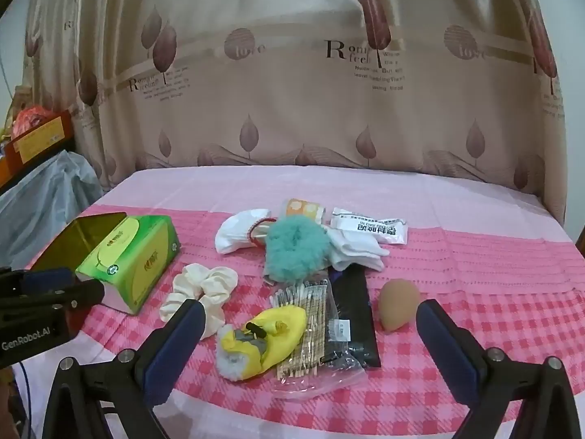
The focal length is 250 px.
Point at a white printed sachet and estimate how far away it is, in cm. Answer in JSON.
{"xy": [377, 231], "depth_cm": 33.5}
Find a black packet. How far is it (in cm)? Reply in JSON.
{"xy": [355, 314], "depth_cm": 23.1}
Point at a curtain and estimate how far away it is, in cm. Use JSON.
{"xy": [312, 74], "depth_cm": 45.5}
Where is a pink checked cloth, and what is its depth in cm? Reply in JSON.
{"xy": [496, 319], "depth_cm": 21.5}
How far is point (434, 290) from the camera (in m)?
0.262
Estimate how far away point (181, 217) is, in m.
0.416
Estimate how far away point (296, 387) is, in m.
0.180
